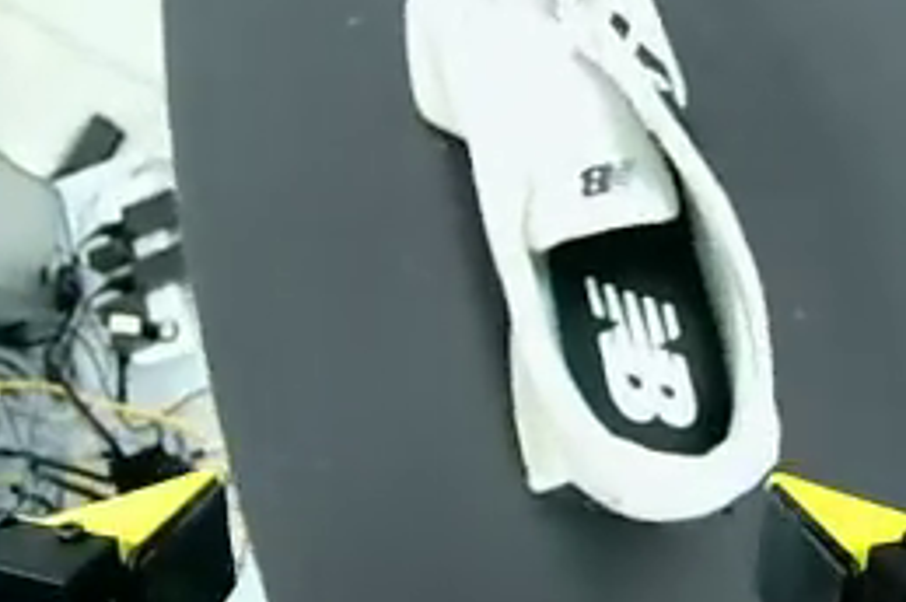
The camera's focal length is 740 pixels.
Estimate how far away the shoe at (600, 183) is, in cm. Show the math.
Actual span ≈ 7.3 cm
Edges: (481, 219), (699, 154)
Span in pixels = √((699 − 481)² + (219 − 154)²) = 227 px
Distance = focal length × actual span / span in pixels = 740 × 7.3 / 227 = 23.8 cm
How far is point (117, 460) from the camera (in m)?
0.90
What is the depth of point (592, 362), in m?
0.26
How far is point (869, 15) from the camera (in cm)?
34.5
